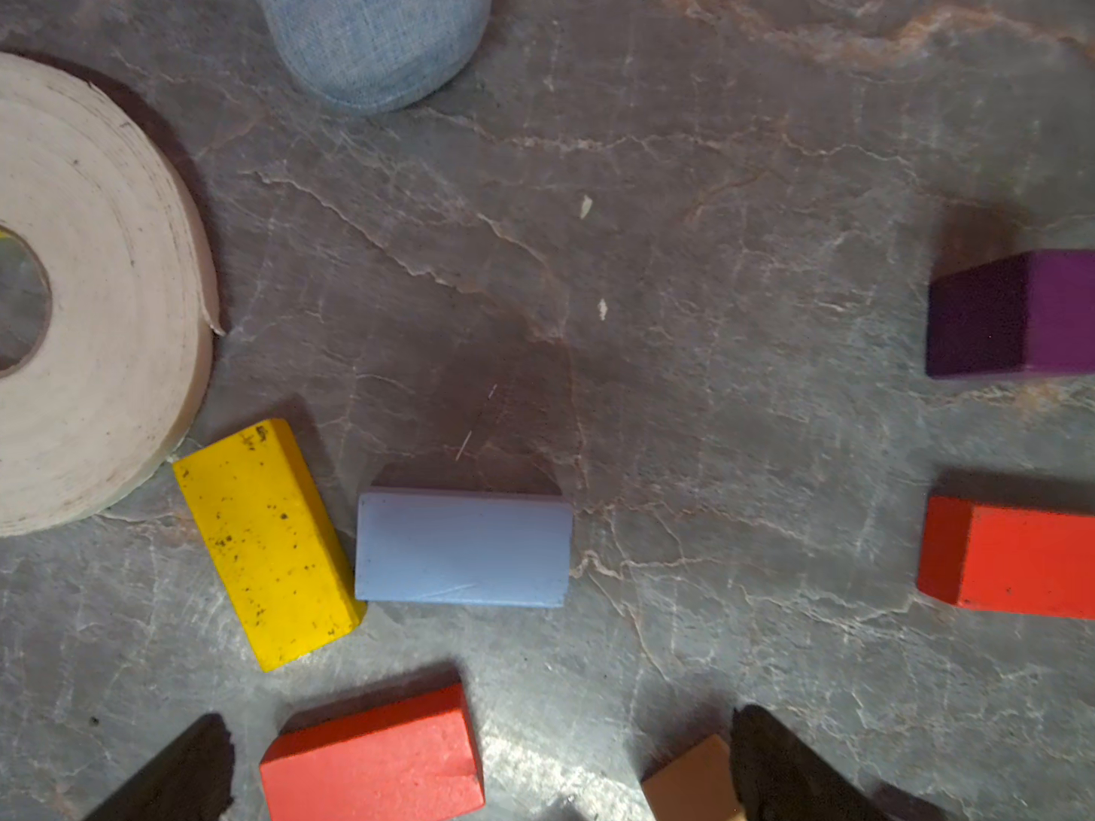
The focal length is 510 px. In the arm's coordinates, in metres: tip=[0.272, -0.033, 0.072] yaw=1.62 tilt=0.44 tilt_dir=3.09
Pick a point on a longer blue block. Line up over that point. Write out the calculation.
Longer blue block: pixel (445, 547)
Spot straight below the gripper: (472, 614)
Gap right in the picture: about -0.008 m
Gap up in the picture: about 0.022 m
Picture right, in the arm's axes = (cos(yaw), sin(yaw)) = (cos(1.62), sin(1.62)) = (-0.049, 0.999)
Picture up, in the arm's axes = (-sin(yaw), cos(yaw)) = (-0.999, -0.049)
Move = gap right * picture right + gap up * picture up = -0.008 * (-0.049, 0.999) + 0.022 * (-0.999, -0.049) = (-0.022, -0.009) m
Goal = tip + move = (0.272, -0.033) + (-0.022, -0.009) = (0.250, -0.042) m
Distance to move = sqrt((-0.022)^2 + (-0.009)^2) = 0.024 m
Lined up before moving (within 0.02 m)? 0.024 >= 0.02, so no
